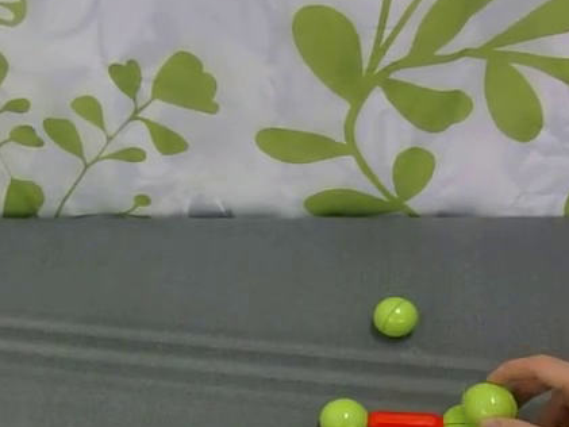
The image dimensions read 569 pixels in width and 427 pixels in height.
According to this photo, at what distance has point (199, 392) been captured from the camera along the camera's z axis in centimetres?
47.8

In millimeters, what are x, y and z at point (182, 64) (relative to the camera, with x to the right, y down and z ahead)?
(-79, -126, 524)

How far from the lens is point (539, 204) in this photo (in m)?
0.589

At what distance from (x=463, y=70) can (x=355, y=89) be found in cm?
8.3

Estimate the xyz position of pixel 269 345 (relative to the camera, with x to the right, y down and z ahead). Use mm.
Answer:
(-12, 120, 509)

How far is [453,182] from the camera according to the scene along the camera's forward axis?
59.2cm

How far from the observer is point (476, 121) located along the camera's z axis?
1.766 feet

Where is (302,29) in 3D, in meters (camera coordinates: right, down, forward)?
(0.014, -0.144, 0.488)

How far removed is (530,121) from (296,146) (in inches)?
7.65

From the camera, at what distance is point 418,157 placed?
1.860ft

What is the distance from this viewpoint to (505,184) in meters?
0.580

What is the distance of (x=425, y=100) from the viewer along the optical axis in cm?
52.3

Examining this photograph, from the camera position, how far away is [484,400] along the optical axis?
0.382 meters

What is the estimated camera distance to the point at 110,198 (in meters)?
0.639
